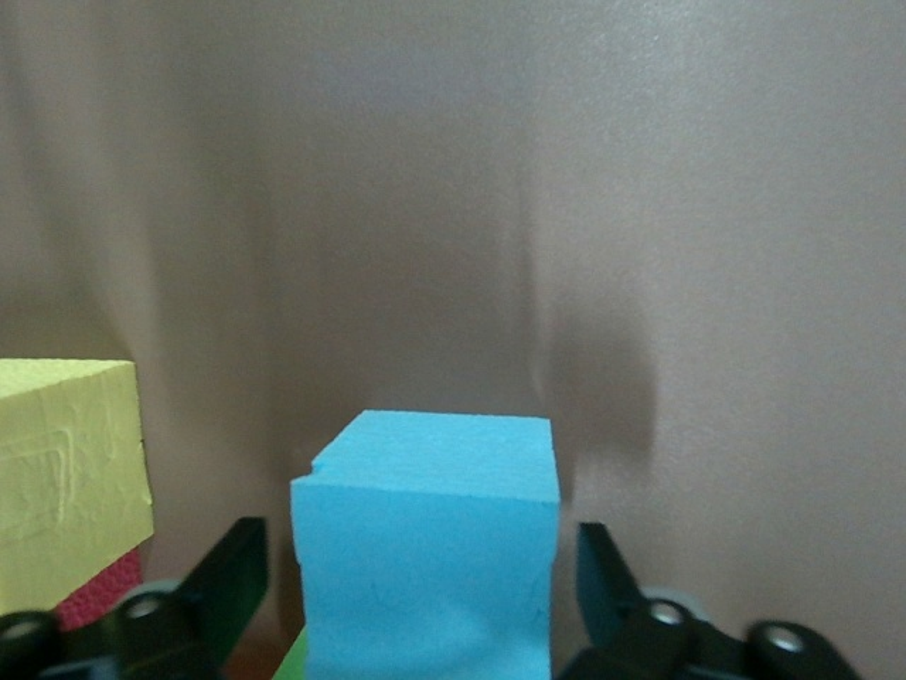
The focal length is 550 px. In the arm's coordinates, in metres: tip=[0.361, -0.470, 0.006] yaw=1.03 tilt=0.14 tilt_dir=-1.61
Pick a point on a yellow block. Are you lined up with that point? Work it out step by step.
Yellow block: at (74, 478)
Going straight down, the gripper lands at: (423, 553)
Offset right in the image ≈ -0.100 m
Offset up in the image ≈ 0.026 m
Image right, in the arm's axes = (cos(yaw), sin(yaw)) = (cos(1.03), sin(1.03)) = (0.515, 0.857)
Image up, in the arm's axes = (-sin(yaw), cos(yaw)) = (-0.857, 0.515)
Move = offset right × image right + offset up × image up = -0.100 × (0.515, 0.857) + 0.026 × (-0.857, 0.515) = (-0.074, -0.072) m
Goal = tip + move = (0.361, -0.470) + (-0.074, -0.072) = (0.287, -0.542) m
Distance to move = √((-0.074)² + (-0.072)²) = 0.103 m
Lined up (within 0.02 m)? 0.103 ≥ 0.02, so no
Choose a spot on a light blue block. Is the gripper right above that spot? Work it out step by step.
Light blue block: at (426, 510)
Going straight down, the gripper lands at: (423, 553)
Offset right in the image ≈ 0.010 m
Offset up in the image ≈ 0.035 m
Image right, in the arm's axes = (cos(yaw), sin(yaw)) = (cos(1.03), sin(1.03)) = (0.515, 0.857)
Image up, in the arm's axes = (-sin(yaw), cos(yaw)) = (-0.857, 0.515)
Move = offset right × image right + offset up × image up = 0.010 × (0.515, 0.857) + 0.035 × (-0.857, 0.515) = (-0.025, 0.027) m
Goal = tip + move = (0.361, -0.470) + (-0.025, 0.027) = (0.336, -0.443) m
Distance to move = √((-0.025)² + 0.027²) = 0.037 m
Lined up (within 0.02 m)? 0.037 ≥ 0.02, so no
